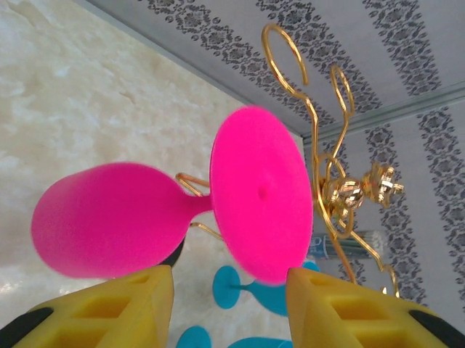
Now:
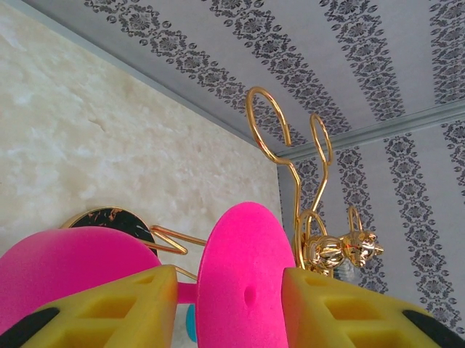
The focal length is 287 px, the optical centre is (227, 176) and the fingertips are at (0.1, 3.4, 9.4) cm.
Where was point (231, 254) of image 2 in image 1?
[242, 147]
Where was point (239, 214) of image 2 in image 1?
[249, 113]
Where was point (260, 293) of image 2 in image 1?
[275, 191]
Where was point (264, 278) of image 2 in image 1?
[278, 177]
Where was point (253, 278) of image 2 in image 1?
[265, 173]
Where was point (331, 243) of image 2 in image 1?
[350, 181]
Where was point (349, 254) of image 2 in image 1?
[367, 191]
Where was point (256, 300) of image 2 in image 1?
[270, 196]
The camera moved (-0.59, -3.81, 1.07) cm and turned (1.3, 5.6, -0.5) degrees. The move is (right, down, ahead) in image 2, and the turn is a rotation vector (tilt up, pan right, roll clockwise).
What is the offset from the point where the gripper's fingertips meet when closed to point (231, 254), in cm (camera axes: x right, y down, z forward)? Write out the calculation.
In image 1: (242, 147)
Lens distortion: small
With the camera's turn undone = (242, 147) rotated by (-1.3, -5.6, 0.5) degrees = (214, 154)
Shift in y = 154 − 254 = -100 px
Pixels from centre = 154 − 176 = -22 px
Depth = (focal length × move down − pixels from centre × move ahead) ÷ shift = (287 × (-3.81) − (-22) × 1.07) ÷ (-100) = (-1093.47 − (-23.54)) ÷ (-100) = -1069.93 ÷ (-100) = 10.7 cm
Right of the camera = (x − centre x) × depth ÷ focal length = (231 − 227) × 10.7 ÷ 287 = 0.1 cm
Down from the camera = (y − centre y) × depth ÷ focal length = (254 − 176) × 10.7 ÷ 287 = 2.9 cm
Offset = (right, down, depth) − fingertips = (0.1, 2.9, 10.7) − (0.1, 3.4, 9.4) = (0.0, -0.5, 1.3) cm
If I closed now, would that point be between the fingertips? maybe
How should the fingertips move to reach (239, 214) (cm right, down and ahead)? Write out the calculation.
In image 1: (249, 113)
Lens distortion: small
With the camera's turn undone = (249, 113) rotated by (-1.3, -5.6, 0.5) degrees = (221, 120)
Shift in y = 120 − 214 = -94 px
Pixels from centre = 120 − 176 = -56 px
Depth = (focal length × move down − pixels from centre × move ahead) ÷ shift = (287 × (-3.81) − (-56) × 1.07) ÷ (-94) = (-1093.47 − (-59.92)) ÷ (-94) = -1033.55 ÷ (-94) = 11.0 cm
Right of the camera = (x − centre x) × depth ÷ focal length = (239 − 227) × 11.0 ÷ 287 = 0.5 cm
Down from the camera = (y − centre y) × depth ÷ focal length = (214 − 176) × 11.0 ÷ 287 = 1.5 cm
Offset = (right, down, depth) − fingertips = (0.5, 1.5, 11.0) − (0.1, 3.4, 9.4) = (0.4, -1.9, 1.6) cm
If I closed now, would that point be between the fingertips? no
